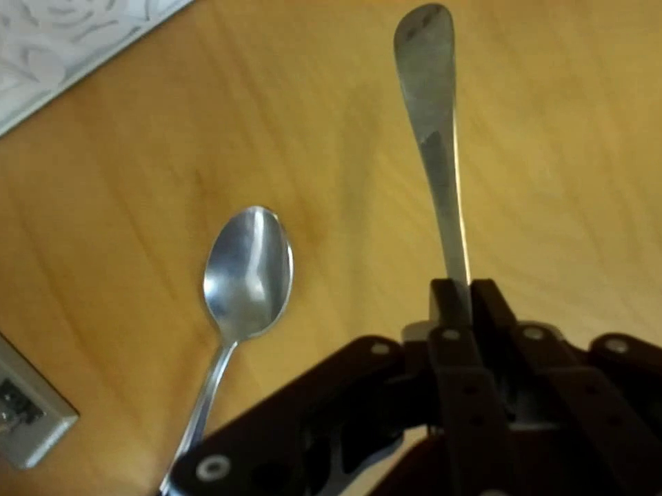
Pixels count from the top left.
**Is the distance from the camera to pixel (443, 293) greater than the distance to the spoon near (248, 275)? Write 1 for yes and 0 for no.**
0

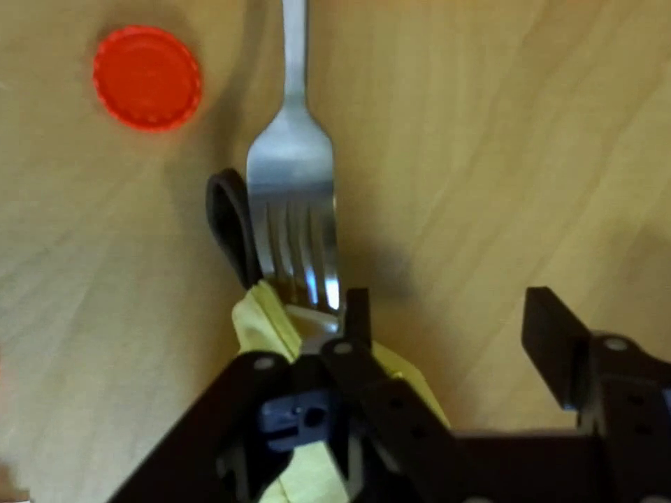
**Is the distance from the camera to pixel (420, 449) greater than the distance to the yellow pencil case near (315, 475)? Write 1 for yes and 0 for no.**
0

